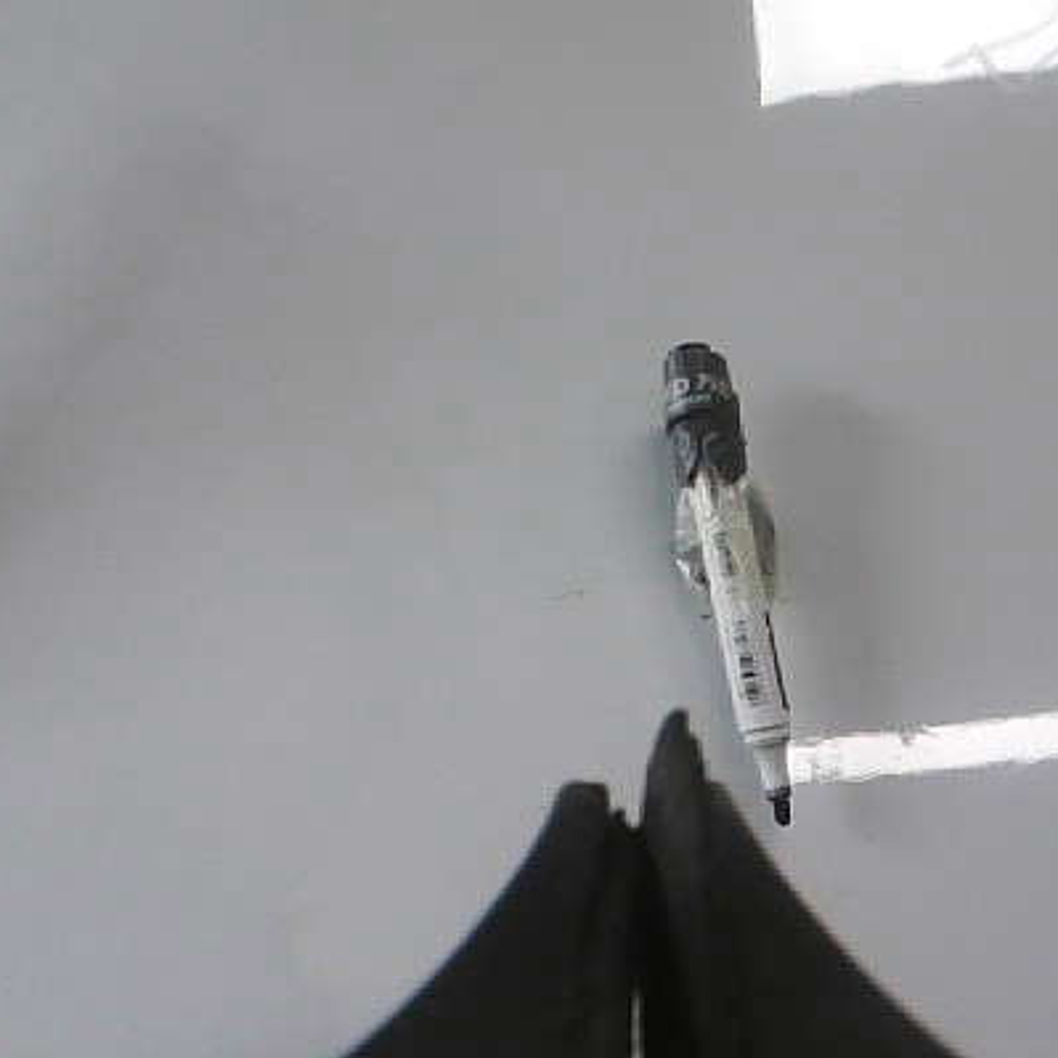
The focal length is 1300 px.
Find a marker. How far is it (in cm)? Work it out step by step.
Pixel: (704, 409)
Opposite edges: (691, 346), (761, 781)
Apparent span = √((761 − 691)² + (781 − 346)²) = 441 px
Physical span ≈ 12.3 cm
Distance = focal length × physical span / apparent span = 1300 × 12.3 / 441 = 36.3 cm
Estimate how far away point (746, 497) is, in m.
0.367
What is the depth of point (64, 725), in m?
0.380
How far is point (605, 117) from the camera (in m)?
0.416
